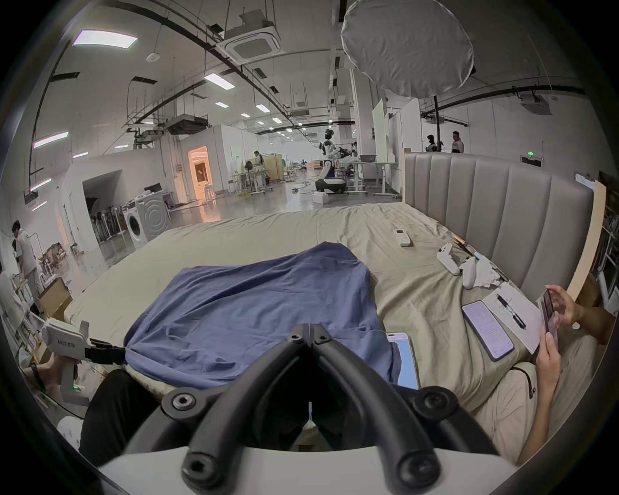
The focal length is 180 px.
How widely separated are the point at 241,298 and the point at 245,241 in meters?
0.402

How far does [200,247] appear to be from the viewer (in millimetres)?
807

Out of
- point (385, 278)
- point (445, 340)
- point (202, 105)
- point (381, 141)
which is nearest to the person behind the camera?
point (445, 340)

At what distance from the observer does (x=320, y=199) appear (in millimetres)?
3360

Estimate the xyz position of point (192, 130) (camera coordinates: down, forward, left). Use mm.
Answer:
(-4645, 5271, 4615)

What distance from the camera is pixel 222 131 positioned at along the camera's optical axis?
5.717m

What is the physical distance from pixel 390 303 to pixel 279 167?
7293 millimetres

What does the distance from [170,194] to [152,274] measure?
7638 millimetres

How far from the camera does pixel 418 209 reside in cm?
93.4

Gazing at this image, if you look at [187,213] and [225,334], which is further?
[187,213]

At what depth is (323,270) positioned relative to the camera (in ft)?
1.733

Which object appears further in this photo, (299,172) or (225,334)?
(299,172)

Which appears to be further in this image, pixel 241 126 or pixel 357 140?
pixel 241 126

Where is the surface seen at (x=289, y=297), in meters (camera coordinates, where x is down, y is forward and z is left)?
(0.126, 0.447, 0.051)

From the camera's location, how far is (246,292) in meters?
0.473

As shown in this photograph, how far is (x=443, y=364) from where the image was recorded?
0.224m

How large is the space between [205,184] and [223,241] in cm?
721.9

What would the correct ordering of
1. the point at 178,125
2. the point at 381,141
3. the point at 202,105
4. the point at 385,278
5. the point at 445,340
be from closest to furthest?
the point at 445,340, the point at 385,278, the point at 381,141, the point at 178,125, the point at 202,105

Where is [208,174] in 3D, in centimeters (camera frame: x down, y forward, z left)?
(-304.3, 647.6, 423.1)

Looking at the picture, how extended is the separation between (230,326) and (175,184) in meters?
8.119

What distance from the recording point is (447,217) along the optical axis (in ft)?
2.216

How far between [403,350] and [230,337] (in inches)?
13.64

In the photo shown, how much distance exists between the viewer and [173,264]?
0.672 metres
